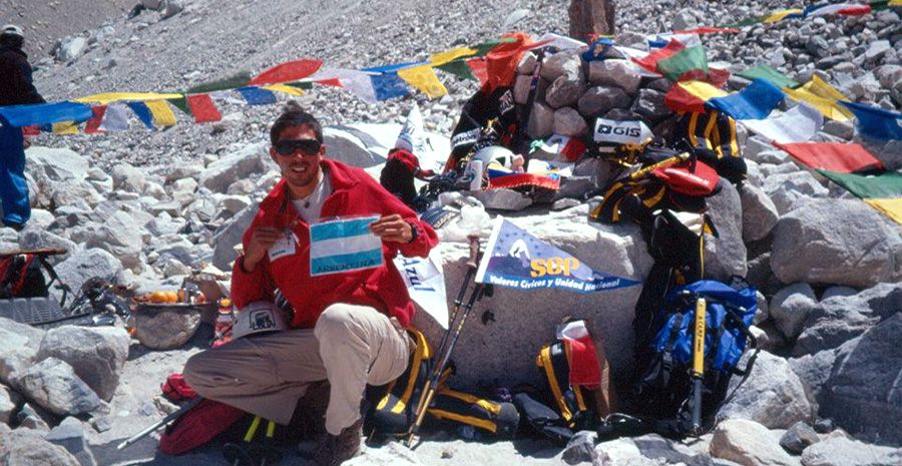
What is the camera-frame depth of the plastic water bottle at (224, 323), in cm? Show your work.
Edges: (228, 298), (220, 345)
Actual size across the view: about 30.3 cm
Apparent size = sqrt((228 - 220)^2 + (345 - 298)^2) = 48 px
Focal length: about 950 px
Depth = focal length * actual size / apparent size = 950 * 30.3 / 48 = 599.7 cm
